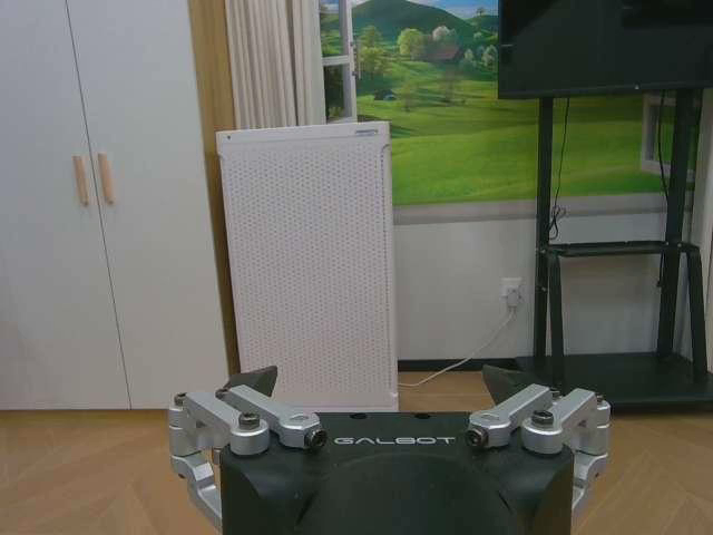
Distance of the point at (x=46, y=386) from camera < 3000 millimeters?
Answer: yes
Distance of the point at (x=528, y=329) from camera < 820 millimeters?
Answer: no
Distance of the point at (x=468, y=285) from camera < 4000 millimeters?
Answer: yes
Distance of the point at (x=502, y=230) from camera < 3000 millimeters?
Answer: yes
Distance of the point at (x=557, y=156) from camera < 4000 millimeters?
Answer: yes
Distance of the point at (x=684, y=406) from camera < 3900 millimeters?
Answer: yes
